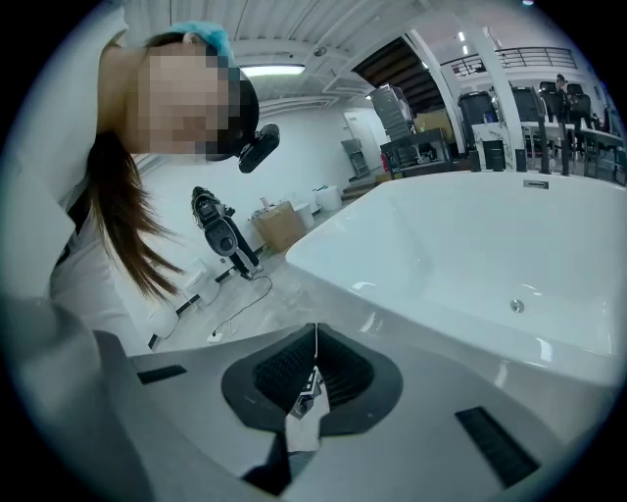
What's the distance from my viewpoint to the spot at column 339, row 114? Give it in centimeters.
334.6 cm

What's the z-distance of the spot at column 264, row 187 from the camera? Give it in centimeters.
275.3 cm

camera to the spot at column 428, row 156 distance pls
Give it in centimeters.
201.0 cm

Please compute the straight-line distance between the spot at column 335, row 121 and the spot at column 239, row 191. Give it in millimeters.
3320 mm

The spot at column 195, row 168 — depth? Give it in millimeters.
2002 mm

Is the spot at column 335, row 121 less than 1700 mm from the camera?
No

